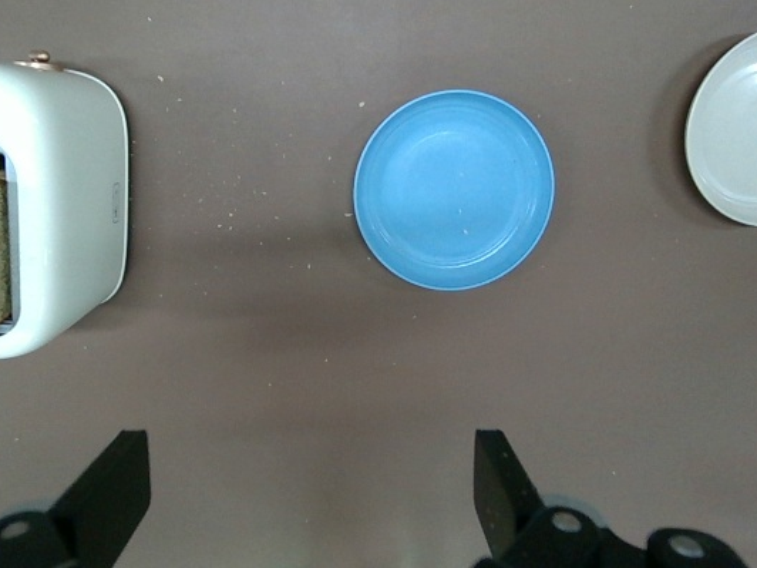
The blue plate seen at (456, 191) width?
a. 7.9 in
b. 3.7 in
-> a
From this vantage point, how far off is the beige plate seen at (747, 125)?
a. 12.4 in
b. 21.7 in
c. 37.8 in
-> b
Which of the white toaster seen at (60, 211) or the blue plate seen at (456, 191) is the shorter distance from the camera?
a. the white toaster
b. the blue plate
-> a
